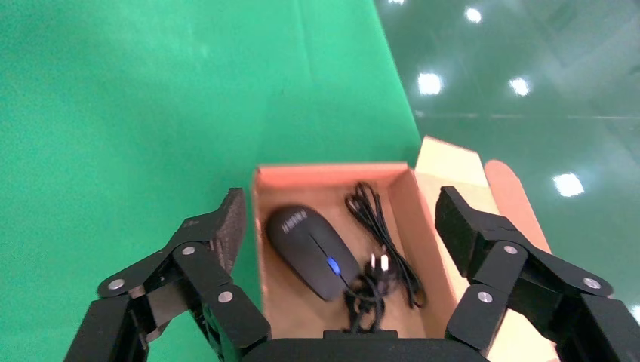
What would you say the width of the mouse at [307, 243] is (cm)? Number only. 5.7
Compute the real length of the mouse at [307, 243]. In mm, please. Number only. 105
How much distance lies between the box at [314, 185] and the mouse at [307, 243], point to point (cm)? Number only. 8.0
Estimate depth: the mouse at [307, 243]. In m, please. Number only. 0.320
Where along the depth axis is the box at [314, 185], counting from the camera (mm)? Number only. 376
